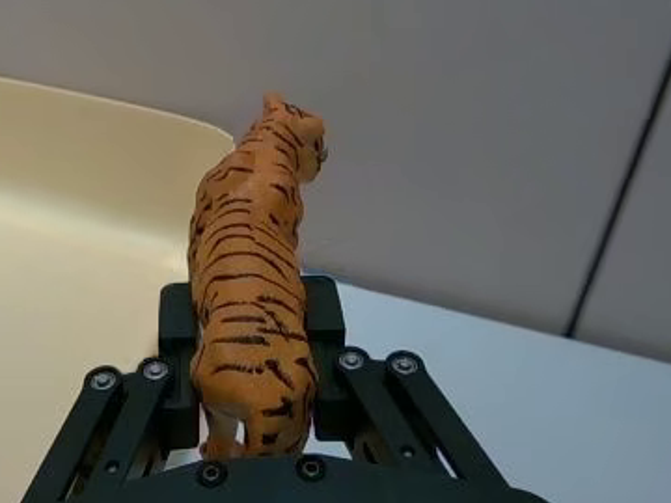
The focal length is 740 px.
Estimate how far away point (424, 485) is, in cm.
11.1
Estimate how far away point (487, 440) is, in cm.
32.9
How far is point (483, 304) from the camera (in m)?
0.410
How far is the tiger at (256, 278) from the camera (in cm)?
15.9
